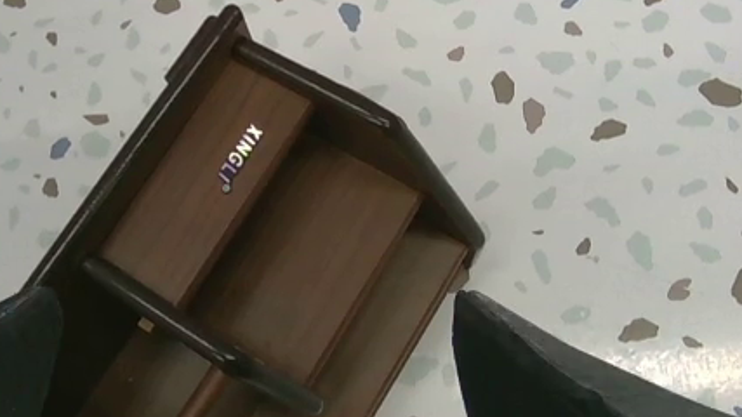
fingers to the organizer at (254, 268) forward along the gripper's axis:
8.5 cm
